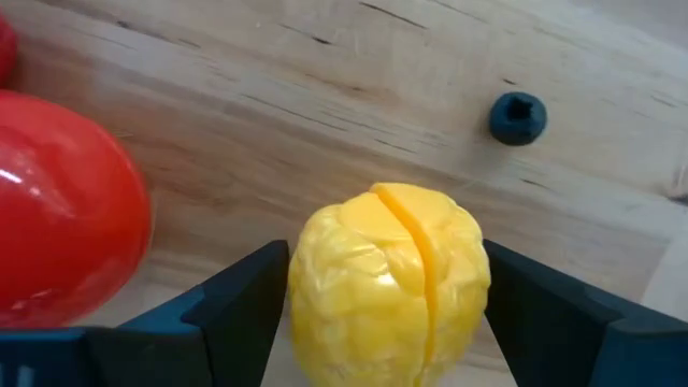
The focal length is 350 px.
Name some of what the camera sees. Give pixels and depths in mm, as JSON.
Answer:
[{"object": "yellow toy fruit", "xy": [389, 278], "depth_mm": 76}, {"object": "larger red toy fruit", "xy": [59, 204], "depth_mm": 64}]

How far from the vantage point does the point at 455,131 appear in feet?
0.350

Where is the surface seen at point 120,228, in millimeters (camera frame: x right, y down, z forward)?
(-49, 7, 73)

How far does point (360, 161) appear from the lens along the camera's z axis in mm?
105

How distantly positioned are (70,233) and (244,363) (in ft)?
0.141

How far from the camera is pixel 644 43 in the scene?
0.107 metres

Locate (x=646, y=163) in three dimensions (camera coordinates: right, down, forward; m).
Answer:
(0.100, -0.010, 0.116)

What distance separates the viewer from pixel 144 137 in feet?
0.319

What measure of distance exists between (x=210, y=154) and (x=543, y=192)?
0.106 m

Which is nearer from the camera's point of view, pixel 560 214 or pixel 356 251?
pixel 356 251

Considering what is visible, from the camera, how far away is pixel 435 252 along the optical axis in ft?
0.257

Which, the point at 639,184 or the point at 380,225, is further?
the point at 639,184

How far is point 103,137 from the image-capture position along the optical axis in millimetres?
76

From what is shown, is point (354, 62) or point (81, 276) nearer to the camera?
point (81, 276)

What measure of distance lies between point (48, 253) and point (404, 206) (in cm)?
7.3

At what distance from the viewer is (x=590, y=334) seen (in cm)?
6.0

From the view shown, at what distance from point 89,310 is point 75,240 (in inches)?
0.85

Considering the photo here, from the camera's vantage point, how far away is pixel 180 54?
9.4 cm
